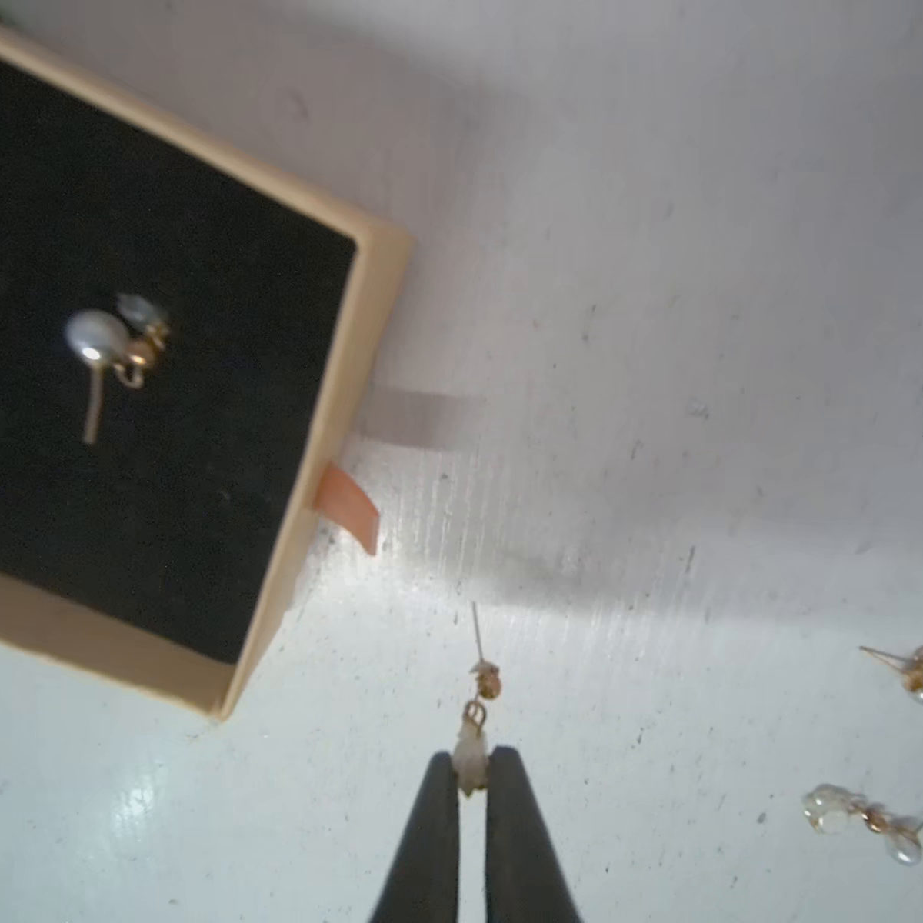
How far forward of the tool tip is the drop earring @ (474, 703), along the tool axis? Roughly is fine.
About 3 cm.
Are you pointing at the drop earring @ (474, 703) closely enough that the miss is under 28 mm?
Yes.
